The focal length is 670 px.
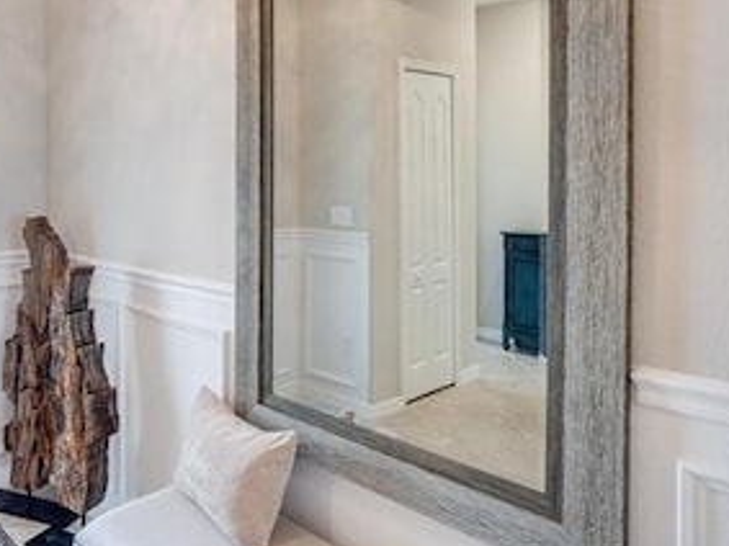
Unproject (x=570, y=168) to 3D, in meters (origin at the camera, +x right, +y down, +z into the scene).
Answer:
(0.37, -0.21, 1.39)

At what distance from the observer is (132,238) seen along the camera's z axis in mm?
2442

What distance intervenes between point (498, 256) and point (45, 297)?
1.75 metres

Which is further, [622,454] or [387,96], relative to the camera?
[387,96]

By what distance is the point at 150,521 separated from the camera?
1.78 m

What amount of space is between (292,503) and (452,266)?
32.5 inches

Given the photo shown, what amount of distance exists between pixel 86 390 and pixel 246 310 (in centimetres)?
78

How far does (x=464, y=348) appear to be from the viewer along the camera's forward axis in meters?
1.70

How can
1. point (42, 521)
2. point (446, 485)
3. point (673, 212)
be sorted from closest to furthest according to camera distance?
point (673, 212), point (446, 485), point (42, 521)

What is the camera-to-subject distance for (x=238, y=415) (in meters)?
2.07

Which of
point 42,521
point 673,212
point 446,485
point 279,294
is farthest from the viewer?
point 42,521

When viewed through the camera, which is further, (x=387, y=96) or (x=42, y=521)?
(x=42, y=521)

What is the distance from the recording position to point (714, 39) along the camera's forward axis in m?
1.25

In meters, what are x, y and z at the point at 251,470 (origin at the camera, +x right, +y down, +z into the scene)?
(-0.31, 0.49, 1.77)

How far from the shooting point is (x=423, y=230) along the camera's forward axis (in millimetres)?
1759

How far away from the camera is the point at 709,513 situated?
4.42 ft

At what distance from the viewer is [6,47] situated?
258 centimetres

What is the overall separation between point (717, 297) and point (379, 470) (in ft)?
2.75

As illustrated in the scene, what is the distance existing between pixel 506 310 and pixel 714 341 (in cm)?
40

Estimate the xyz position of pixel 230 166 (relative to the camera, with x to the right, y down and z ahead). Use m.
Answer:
(-0.43, -0.34, 2.06)

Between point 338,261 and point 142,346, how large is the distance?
0.99 m

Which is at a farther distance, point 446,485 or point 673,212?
point 446,485

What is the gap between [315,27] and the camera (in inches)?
72.7
